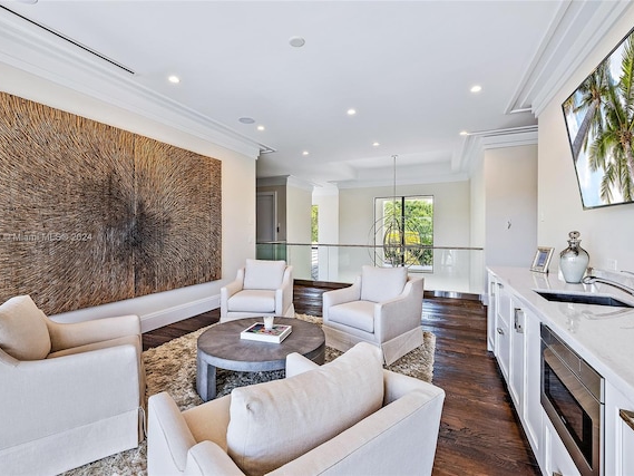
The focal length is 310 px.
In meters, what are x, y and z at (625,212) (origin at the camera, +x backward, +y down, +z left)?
(-1.99, -0.16, -1.91)

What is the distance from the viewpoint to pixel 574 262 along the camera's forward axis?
2.25 meters

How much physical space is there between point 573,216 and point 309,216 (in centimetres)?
698

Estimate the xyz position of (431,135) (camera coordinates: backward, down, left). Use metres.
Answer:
(-4.92, -1.61, -1.79)

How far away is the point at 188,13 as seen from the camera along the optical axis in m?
2.14

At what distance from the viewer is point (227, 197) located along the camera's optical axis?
4944mm

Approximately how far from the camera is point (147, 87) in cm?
325

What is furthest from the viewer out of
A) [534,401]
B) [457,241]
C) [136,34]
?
[457,241]

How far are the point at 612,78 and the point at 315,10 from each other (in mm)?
1881

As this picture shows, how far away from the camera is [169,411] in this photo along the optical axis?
3.40 feet

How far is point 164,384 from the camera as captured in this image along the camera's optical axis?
2.38 m

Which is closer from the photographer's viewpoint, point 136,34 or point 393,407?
point 393,407

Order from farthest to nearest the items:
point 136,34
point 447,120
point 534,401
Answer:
point 447,120
point 136,34
point 534,401

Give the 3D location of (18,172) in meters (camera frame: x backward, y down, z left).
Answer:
(-2.43, -0.54, 2.43)

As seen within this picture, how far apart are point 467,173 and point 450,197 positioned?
695mm

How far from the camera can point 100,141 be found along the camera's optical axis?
10.1 feet

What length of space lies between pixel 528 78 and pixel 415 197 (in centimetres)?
539

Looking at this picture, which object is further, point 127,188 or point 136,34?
point 127,188

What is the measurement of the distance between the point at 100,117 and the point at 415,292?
3.69 m

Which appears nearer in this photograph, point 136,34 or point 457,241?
point 136,34

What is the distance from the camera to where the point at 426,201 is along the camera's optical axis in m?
8.30

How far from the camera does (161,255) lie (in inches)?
147

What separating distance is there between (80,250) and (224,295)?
4.80 ft
